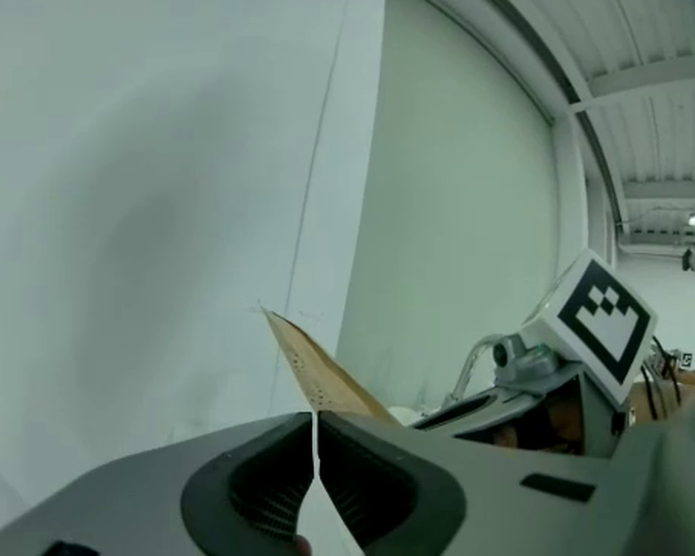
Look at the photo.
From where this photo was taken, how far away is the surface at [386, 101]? Estimated at 57.9 centimeters.
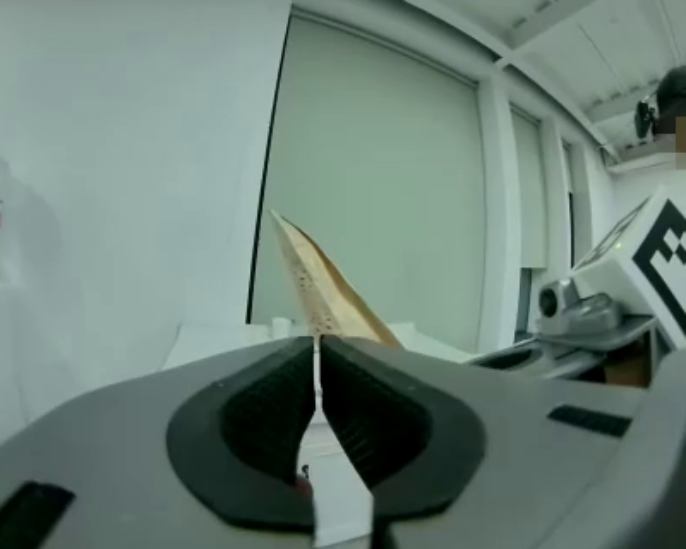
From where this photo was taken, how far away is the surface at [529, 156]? Estimated at 200.0 centimeters.
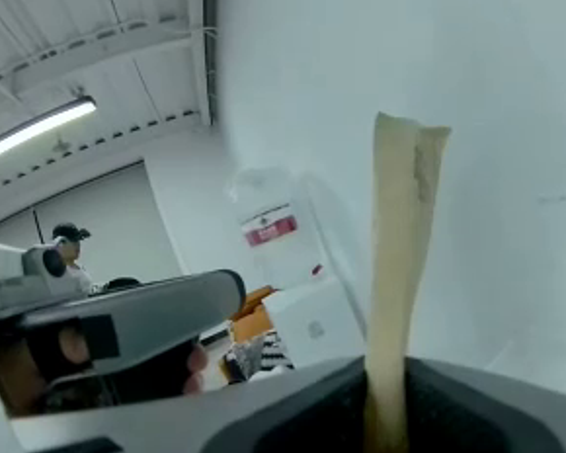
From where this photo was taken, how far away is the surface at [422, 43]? Estimated at 35.9 centimeters.
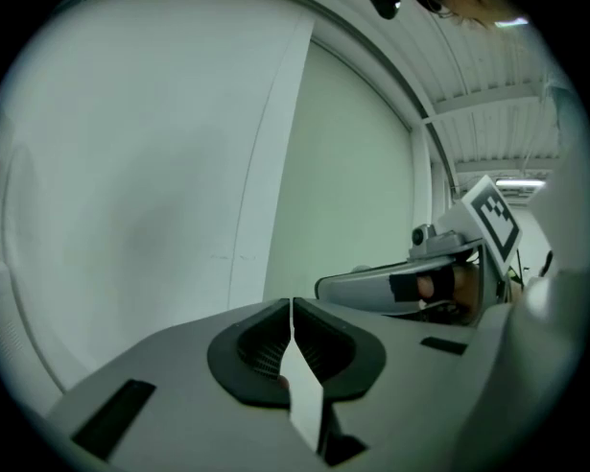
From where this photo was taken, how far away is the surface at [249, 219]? Estimated at 35.4 centimeters.
